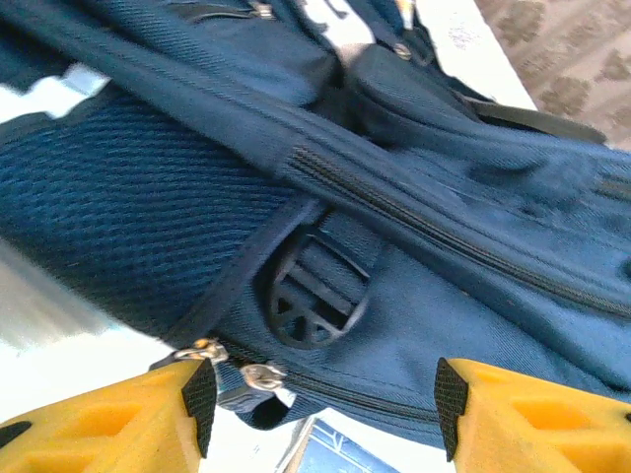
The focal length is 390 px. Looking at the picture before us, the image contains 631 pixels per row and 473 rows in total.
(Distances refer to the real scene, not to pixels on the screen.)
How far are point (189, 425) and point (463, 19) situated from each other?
62.3 centimetres

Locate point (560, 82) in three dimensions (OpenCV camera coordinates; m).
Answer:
(0.390, -0.250, 0.613)

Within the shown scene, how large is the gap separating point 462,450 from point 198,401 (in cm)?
5.7

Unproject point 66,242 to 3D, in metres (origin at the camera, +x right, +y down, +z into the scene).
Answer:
(-0.072, 0.002, 0.109)

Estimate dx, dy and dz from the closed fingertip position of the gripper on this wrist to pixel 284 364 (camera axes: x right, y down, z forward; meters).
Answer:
(-0.014, 0.011, 0.043)

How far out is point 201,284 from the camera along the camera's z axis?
11.6 centimetres

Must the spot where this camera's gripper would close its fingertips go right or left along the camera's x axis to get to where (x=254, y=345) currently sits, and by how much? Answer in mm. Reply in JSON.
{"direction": "left", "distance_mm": 24}

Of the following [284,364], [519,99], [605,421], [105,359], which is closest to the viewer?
[605,421]

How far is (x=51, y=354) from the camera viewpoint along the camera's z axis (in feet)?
0.523

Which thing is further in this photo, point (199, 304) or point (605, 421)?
point (199, 304)

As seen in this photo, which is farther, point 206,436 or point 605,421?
point 206,436

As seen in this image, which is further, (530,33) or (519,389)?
(530,33)

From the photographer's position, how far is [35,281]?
6.48 inches

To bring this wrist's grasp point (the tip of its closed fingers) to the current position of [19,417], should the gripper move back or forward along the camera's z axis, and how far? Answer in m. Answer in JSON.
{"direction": "back", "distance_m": 0.027}

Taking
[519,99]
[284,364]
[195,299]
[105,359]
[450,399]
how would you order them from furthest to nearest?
[519,99]
[105,359]
[284,364]
[195,299]
[450,399]

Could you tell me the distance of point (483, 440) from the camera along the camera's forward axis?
0.226ft

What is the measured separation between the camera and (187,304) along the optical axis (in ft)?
0.379

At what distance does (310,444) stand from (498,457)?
166mm

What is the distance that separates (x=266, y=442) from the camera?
19.6 centimetres

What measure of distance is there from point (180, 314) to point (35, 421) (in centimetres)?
5.1

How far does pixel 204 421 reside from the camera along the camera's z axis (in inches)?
3.45

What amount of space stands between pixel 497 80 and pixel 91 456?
61.0cm

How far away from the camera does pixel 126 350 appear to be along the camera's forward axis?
0.569 feet

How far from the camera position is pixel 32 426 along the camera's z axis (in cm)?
6.4

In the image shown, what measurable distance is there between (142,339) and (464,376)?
0.500ft

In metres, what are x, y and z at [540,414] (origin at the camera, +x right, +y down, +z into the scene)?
(0.042, 0.034, 0.073)

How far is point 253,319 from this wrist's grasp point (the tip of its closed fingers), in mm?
44
